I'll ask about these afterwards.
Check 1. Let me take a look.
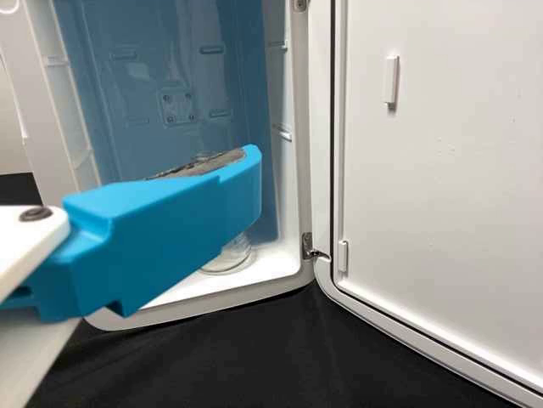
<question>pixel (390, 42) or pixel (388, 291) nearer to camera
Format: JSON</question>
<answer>{"value": "pixel (390, 42)"}</answer>
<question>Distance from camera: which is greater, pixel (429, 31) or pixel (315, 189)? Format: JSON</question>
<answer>{"value": "pixel (315, 189)"}</answer>
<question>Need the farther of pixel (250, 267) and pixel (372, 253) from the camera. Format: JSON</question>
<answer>{"value": "pixel (250, 267)"}</answer>
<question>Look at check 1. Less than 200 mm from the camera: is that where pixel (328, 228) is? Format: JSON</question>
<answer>{"value": false}</answer>
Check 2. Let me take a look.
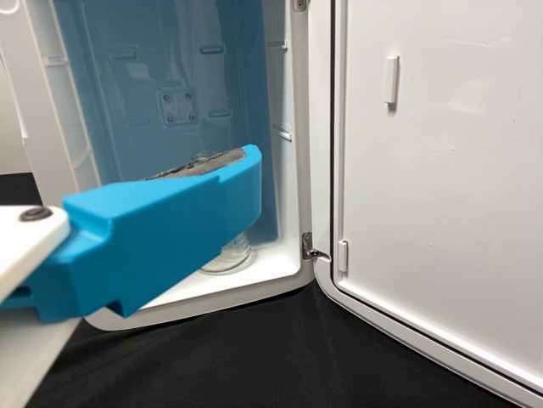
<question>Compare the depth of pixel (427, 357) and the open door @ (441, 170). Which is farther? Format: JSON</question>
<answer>{"value": "pixel (427, 357)"}</answer>
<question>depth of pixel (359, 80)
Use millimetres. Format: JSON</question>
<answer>{"value_mm": 309}</answer>
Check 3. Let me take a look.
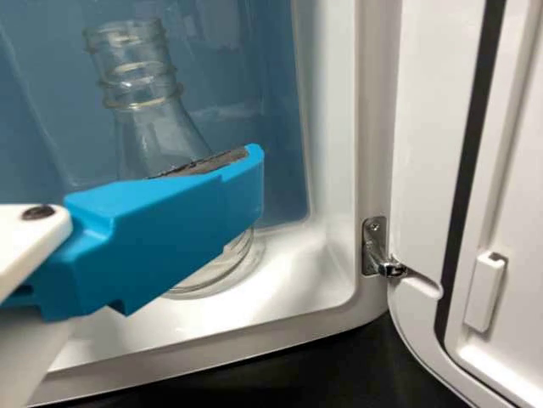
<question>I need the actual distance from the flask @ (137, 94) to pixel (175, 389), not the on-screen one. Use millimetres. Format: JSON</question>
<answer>{"value_mm": 151}</answer>
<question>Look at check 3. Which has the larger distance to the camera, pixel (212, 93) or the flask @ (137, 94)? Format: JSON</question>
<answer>{"value": "pixel (212, 93)"}</answer>
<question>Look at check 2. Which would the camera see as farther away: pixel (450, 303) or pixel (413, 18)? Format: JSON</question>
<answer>{"value": "pixel (450, 303)"}</answer>
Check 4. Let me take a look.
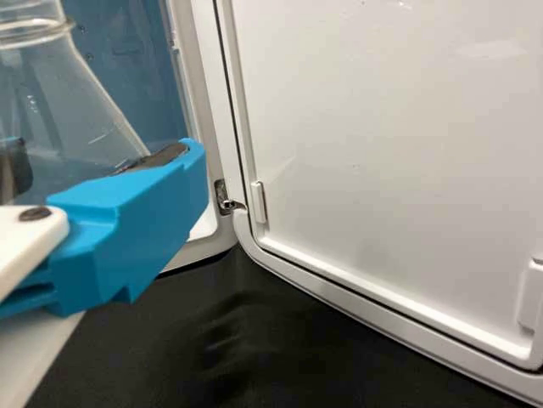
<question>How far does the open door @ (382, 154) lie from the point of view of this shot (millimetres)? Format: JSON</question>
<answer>{"value_mm": 195}</answer>
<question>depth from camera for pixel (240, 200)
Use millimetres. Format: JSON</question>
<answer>{"value_mm": 302}</answer>
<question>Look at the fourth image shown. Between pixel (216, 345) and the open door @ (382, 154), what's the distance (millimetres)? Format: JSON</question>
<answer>{"value_mm": 166}</answer>
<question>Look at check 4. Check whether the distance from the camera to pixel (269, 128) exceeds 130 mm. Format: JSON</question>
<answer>{"value": true}</answer>
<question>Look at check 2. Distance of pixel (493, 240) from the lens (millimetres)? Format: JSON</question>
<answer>{"value_mm": 266}</answer>
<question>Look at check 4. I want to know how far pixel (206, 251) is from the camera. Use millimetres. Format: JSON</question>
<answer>{"value_mm": 344}</answer>
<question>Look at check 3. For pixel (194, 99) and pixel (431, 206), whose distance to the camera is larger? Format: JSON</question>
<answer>{"value": "pixel (194, 99)"}</answer>
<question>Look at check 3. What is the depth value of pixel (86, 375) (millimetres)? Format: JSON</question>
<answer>{"value_mm": 191}</answer>
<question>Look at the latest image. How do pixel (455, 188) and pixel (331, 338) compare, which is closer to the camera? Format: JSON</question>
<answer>{"value": "pixel (455, 188)"}</answer>
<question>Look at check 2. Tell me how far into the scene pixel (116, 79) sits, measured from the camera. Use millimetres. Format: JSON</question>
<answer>{"value_mm": 482}</answer>
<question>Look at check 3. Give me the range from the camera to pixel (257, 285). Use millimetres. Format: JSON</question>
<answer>{"value_mm": 215}</answer>
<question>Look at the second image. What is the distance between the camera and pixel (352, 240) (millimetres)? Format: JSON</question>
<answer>{"value_mm": 369}</answer>
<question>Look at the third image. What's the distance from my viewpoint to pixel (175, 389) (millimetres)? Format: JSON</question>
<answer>{"value_mm": 197}</answer>
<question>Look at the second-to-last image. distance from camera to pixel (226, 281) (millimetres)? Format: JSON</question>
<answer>{"value_mm": 222}</answer>
